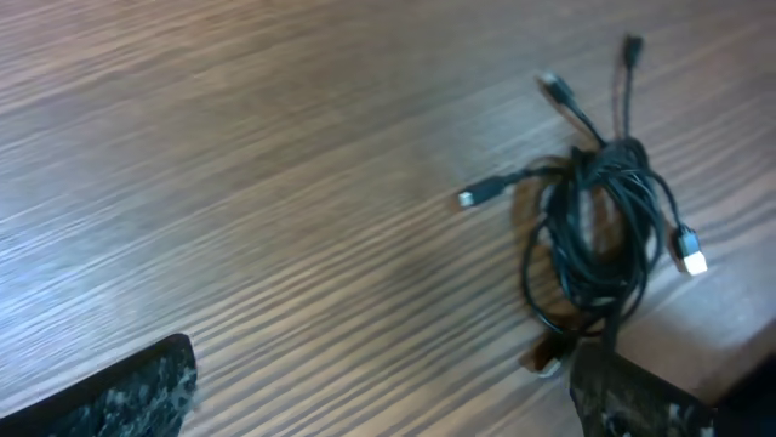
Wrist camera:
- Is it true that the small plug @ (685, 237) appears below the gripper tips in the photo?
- no
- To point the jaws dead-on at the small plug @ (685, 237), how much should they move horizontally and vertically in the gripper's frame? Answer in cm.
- right by 21.5 cm; down by 6.3 cm
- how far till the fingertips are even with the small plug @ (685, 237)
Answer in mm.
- 176 mm
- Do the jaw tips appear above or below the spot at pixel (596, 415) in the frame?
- above
